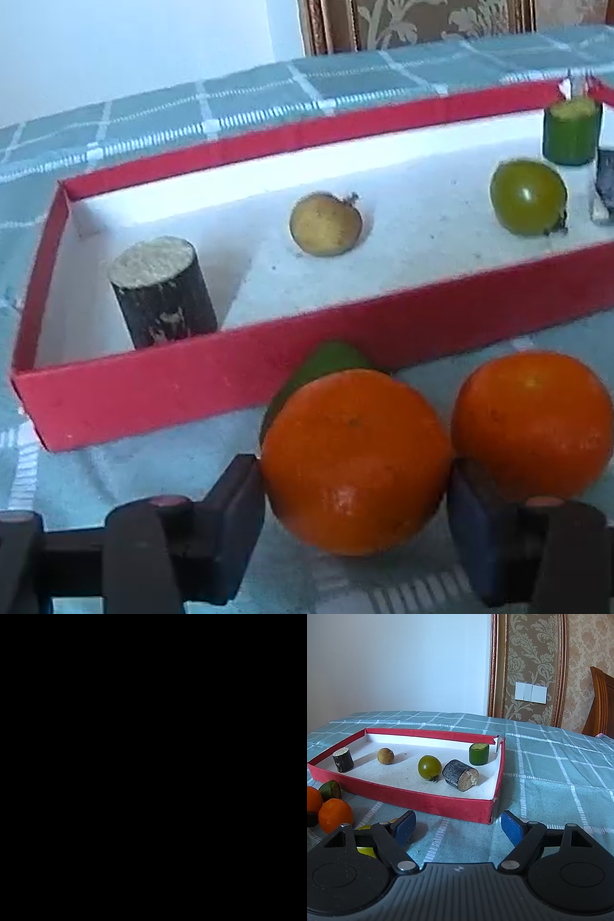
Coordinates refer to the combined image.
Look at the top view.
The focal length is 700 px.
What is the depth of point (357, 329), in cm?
22.1
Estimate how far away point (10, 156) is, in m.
0.53
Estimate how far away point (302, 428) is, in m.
0.14
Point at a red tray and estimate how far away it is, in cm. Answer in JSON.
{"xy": [227, 377], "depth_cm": 21.8}
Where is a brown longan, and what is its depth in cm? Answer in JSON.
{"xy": [323, 223], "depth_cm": 29.6}
